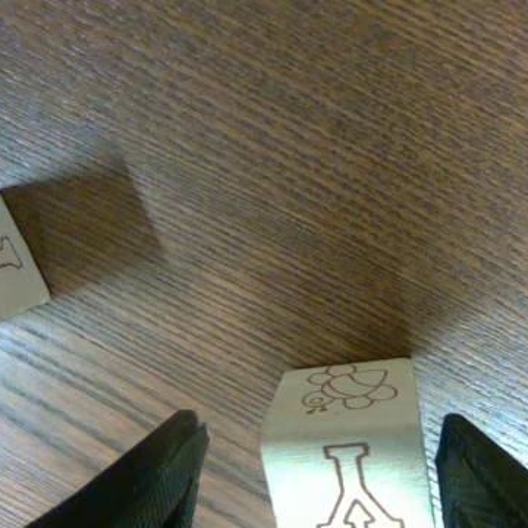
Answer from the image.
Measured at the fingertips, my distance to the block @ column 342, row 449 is 1 cm.
